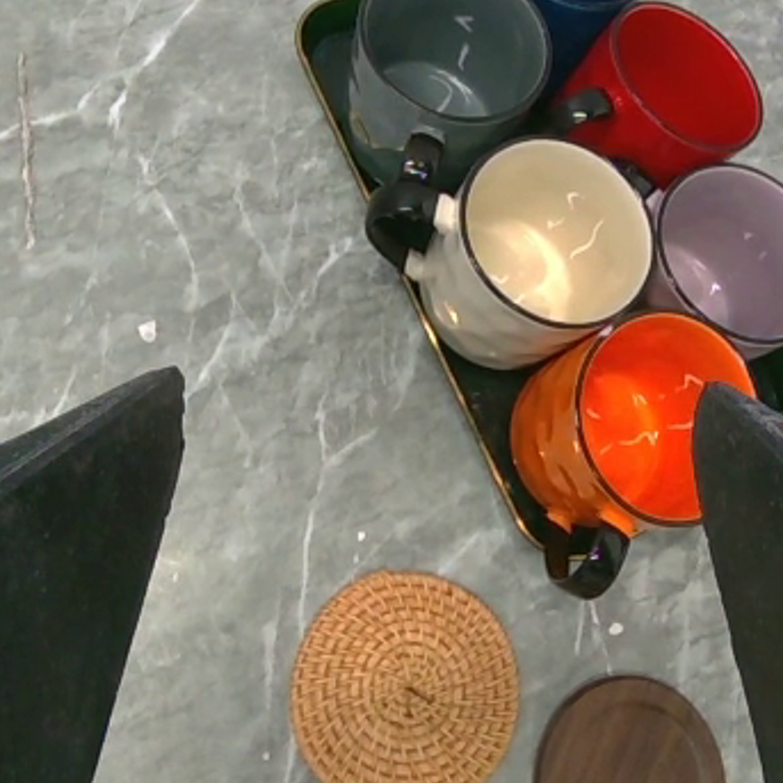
Which one's nearer to the gripper jaws — the smooth brown disc located at (628, 763) or the woven coaster located at (407, 679)? Reply in plain English. Of the smooth brown disc located at (628, 763) and the woven coaster located at (407, 679), the fingers are closer to the woven coaster.
tcp to the black tray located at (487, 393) along the approach axis, how far
[metres] Reply in plain English. Only counting the approach direction, the black tray is forward of the fingertip plane by 0.157 metres.
How far forward is the orange cup, measured from the fingertips along where the gripper points? [metres] Reply in plain English. Counting only the direction the gripper points, the orange cup is ahead of the jaw tips by 0.149 metres.
